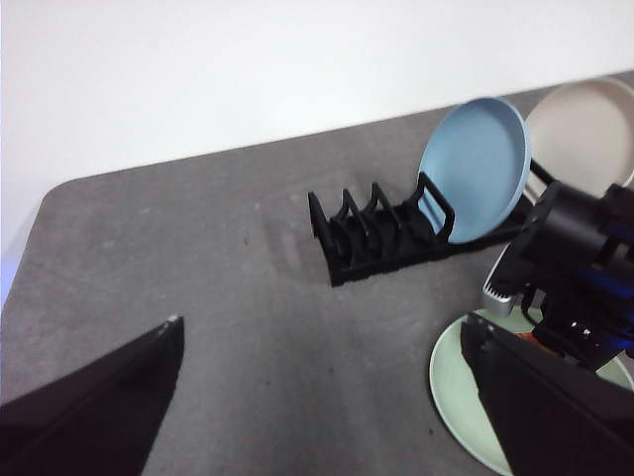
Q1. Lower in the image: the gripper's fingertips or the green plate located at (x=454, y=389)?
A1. The green plate located at (x=454, y=389).

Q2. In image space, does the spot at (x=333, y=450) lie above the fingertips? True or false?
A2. False.

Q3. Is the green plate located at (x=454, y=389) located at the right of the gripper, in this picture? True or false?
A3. true

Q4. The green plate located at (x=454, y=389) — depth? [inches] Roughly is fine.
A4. Around 19 inches.

